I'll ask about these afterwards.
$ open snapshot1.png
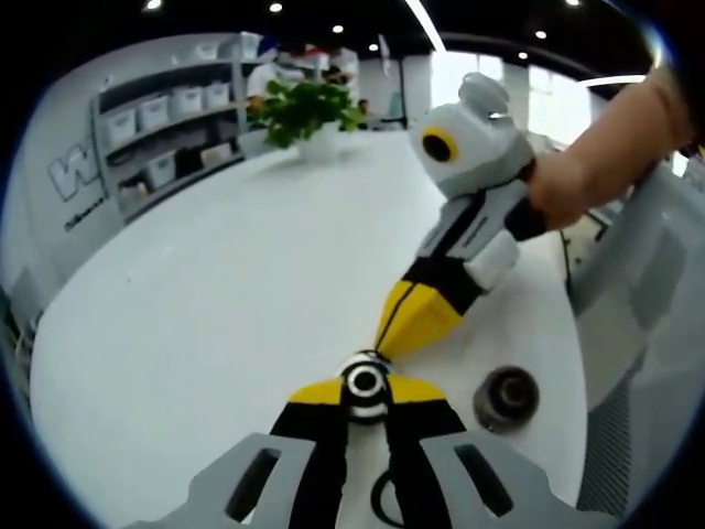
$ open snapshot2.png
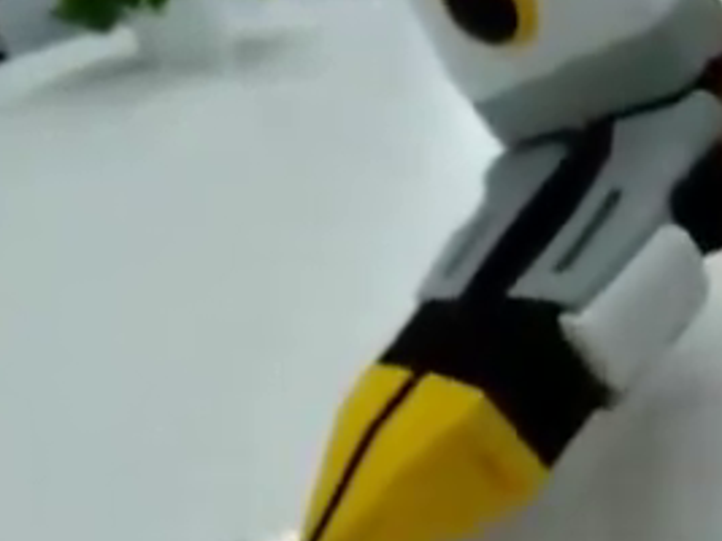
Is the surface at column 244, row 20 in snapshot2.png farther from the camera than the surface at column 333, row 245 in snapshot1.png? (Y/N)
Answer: Y
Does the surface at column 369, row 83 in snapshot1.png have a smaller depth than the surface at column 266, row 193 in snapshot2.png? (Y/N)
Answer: N
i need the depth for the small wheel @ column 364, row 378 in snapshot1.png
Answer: 124 mm
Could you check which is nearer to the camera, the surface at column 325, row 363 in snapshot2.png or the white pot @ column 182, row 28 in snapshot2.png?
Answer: the surface at column 325, row 363 in snapshot2.png
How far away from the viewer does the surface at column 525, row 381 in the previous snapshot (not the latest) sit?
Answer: 103 mm
